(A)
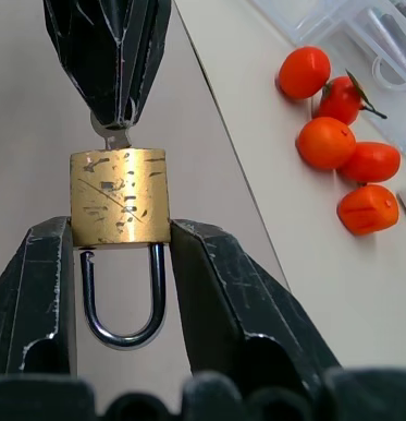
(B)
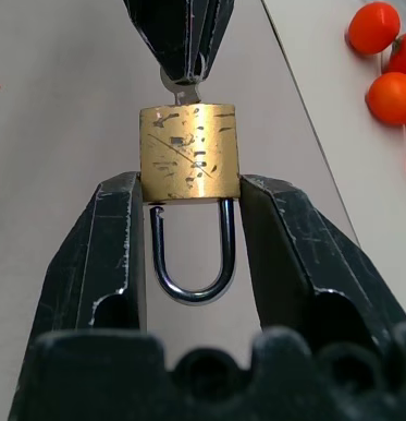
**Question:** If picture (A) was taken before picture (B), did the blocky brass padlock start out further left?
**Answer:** yes

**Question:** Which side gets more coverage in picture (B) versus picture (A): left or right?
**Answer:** left

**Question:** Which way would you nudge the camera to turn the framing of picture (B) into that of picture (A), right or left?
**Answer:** right

